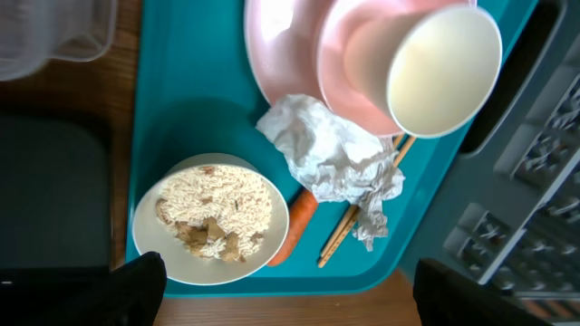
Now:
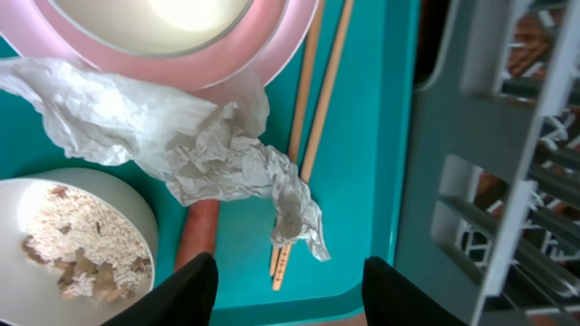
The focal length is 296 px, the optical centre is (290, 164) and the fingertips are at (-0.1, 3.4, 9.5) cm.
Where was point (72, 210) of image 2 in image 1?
[216, 187]
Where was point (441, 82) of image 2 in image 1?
[479, 159]
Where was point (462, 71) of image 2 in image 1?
[498, 158]
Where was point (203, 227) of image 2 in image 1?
[306, 217]
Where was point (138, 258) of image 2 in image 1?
[256, 233]
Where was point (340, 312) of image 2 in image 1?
[352, 288]
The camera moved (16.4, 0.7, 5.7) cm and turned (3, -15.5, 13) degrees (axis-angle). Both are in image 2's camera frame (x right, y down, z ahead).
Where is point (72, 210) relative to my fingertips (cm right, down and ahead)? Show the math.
Same point in image 1: (216, 187)
Lens distortion: small
With the camera's turn undone = (216, 187) rotated by (-3, 15.5, -13) degrees = (305, 209)
Shift in x = 305 - 72 = 233 px
Pixels from centre = 305 - 290 = 15 px
Depth = (focal length * move right - pixels from centre * move ahead) / shift = (296 * 16.4 - 15 * 5.7) / 233 = (4854.4 - 85.5) / 233 = 4768.9 / 233 = 20.5 cm
Right of the camera: about -15.3 cm
Down from the camera: about 3.3 cm
Offset = (right, down, depth) - fingertips = (-15.3, 3.3, 20.5) - (-0.1, 3.4, 9.5) = (-15.2, -0.1, 11.0) cm
Between the fingers? no
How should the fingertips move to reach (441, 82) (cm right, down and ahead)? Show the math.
Same point in image 1: (479, 159)
Lens distortion: small
With the camera's turn undone = (479, 159) rotated by (-3, 15.5, -13) degrees = (611, 111)
Shift in x = 611 - 441 = 170 px
Pixels from centre = 611 - 290 = 321 px
Depth = (focal length * move right - pixels from centre * move ahead) / shift = (296 * 16.4 - 321 * 5.7) / 170 = (4854.4 - 1829.7) / 170 = 3024.7 / 170 = 17.8 cm
Right of the camera = (x - centre x) * depth / focal length = (441 - 290) * 17.8 / 296 = 9.1 cm
Down from the camera = (y - centre y) * depth / focal length = (82 - 164) * 17.8 / 296 = -4.9 cm
Offset = (right, down, depth) - fingertips = (9.1, -4.9, 17.8) - (-0.1, 3.4, 9.5) = (9.2, -8.3, 8.3) cm
Between the fingers? no
